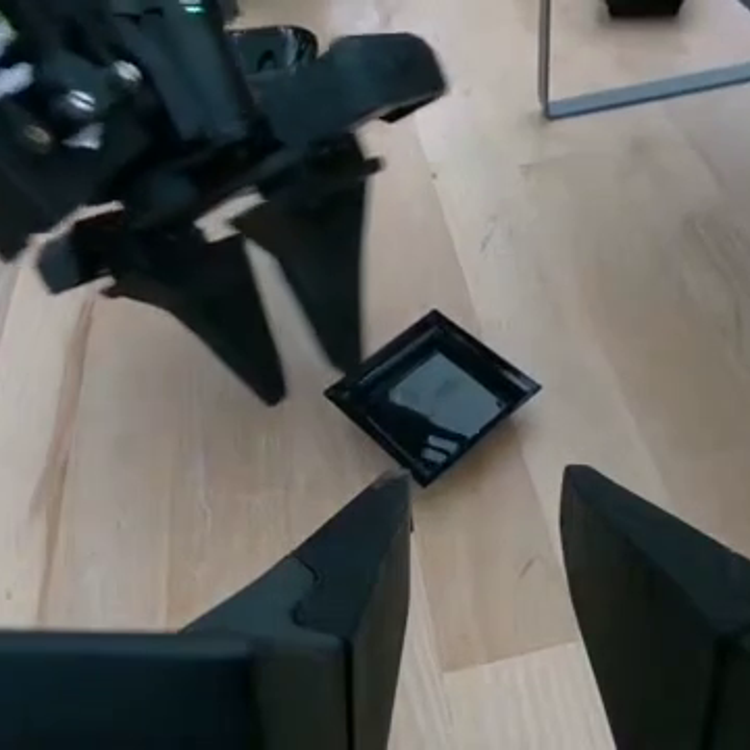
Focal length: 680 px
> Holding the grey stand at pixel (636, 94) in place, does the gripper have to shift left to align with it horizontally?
no
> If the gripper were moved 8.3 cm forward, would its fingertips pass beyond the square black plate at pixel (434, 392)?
no
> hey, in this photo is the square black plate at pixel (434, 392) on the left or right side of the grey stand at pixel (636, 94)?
left
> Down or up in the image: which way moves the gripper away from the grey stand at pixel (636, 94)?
down
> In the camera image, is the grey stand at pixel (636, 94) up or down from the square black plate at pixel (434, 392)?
up
